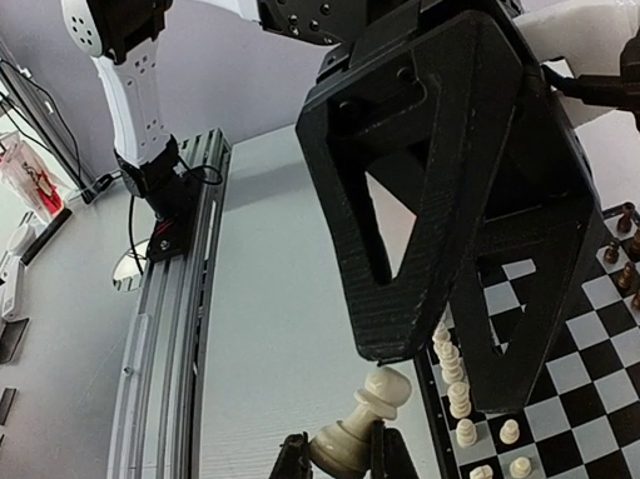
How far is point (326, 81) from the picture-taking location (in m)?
0.129

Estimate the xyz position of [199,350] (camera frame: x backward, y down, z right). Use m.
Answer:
(-0.474, 0.128, -0.139)

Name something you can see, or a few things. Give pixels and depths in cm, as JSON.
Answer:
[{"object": "board", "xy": [603, 345], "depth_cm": 30.8}]

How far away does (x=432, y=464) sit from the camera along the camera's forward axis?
1.027 feet

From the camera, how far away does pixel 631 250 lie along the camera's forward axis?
0.354 metres

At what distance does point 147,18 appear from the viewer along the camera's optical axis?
35.0 centimetres

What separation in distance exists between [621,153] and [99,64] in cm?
62.7

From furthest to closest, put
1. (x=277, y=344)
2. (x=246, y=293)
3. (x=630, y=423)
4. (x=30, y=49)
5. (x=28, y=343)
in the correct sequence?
(x=30, y=49) → (x=28, y=343) → (x=246, y=293) → (x=277, y=344) → (x=630, y=423)

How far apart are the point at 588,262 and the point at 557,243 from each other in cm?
1.3

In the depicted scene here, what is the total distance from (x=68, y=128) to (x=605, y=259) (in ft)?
3.045

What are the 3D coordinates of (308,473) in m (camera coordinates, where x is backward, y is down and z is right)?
(-0.085, 0.051, -0.003)

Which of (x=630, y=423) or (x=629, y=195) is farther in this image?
(x=629, y=195)

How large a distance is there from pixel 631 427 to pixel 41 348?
2.439ft

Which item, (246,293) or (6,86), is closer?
(246,293)

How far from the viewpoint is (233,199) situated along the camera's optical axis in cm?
65.4

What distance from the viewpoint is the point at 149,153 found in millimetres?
524

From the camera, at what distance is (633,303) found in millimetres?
318

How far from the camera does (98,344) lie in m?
0.525
